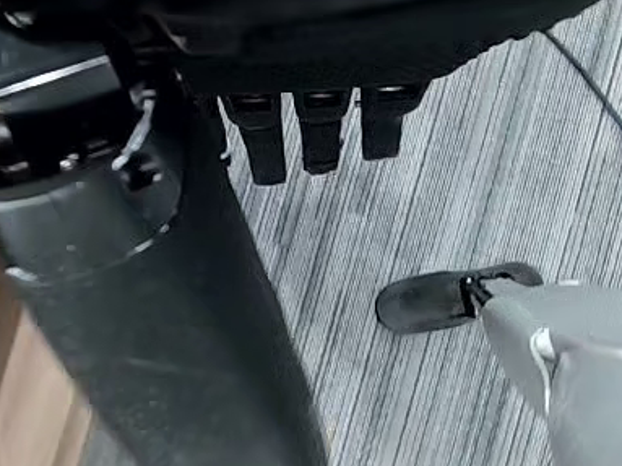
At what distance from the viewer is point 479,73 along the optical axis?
616 mm

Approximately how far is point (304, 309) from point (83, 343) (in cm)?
57.5

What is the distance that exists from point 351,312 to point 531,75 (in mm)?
362

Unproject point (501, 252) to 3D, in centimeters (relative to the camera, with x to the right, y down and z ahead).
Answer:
(22.5, 2.2, 60.7)

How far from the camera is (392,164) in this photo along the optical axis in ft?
2.056

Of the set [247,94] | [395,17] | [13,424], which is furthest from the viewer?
[13,424]

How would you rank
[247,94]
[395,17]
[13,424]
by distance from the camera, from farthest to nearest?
[13,424], [247,94], [395,17]

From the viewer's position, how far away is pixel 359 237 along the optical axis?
2.062ft

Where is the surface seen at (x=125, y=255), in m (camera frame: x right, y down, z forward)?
(-0.023, 0.003, 0.059)

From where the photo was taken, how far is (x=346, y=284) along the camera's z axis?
628 mm

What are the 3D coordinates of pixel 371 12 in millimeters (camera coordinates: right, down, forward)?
(7, -25, 54)

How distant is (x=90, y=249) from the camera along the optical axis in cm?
5.7

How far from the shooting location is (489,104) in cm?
61.4

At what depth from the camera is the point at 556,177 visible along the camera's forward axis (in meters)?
0.602

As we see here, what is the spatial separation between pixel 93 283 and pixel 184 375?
0.021 metres

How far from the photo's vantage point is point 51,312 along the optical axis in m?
0.059

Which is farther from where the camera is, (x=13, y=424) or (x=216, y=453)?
(x=13, y=424)

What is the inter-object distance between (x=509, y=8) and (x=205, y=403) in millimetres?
68

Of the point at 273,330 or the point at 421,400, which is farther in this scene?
the point at 421,400

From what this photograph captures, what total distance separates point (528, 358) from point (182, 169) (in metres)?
0.281

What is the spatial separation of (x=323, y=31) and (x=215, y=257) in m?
0.034

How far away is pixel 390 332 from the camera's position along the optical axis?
2.033 ft
